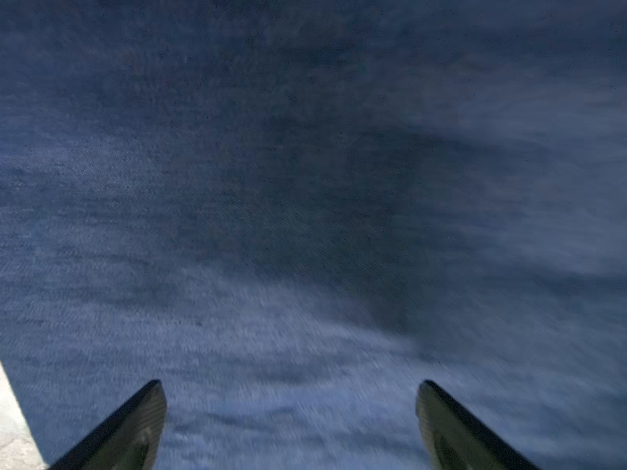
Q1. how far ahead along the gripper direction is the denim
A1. Around 0.047 m.

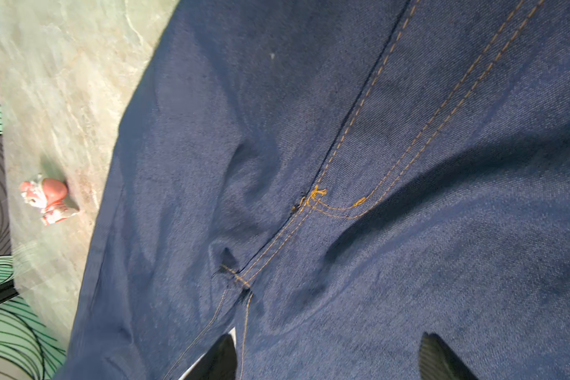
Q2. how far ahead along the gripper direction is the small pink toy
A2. Around 0.252 m.

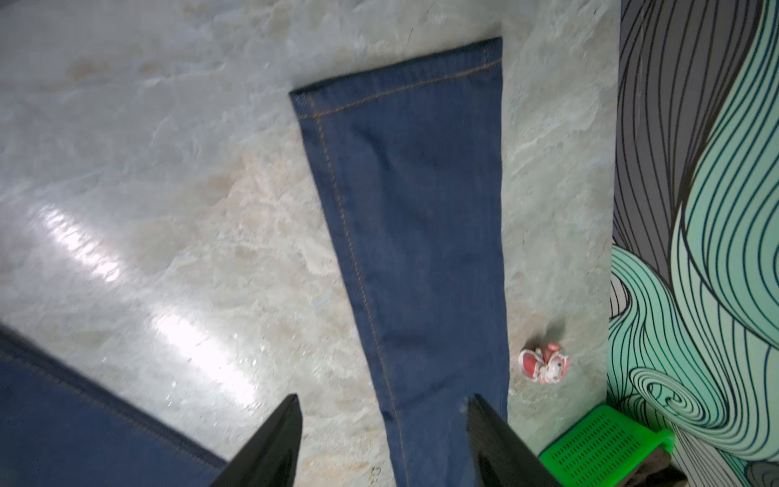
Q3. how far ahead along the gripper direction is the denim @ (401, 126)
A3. Around 0.162 m.

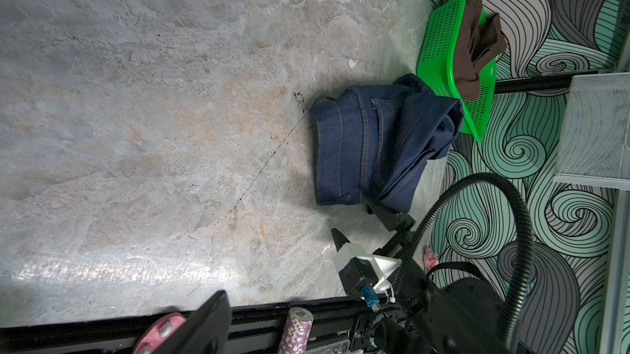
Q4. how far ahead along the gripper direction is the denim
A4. Around 0.315 m.

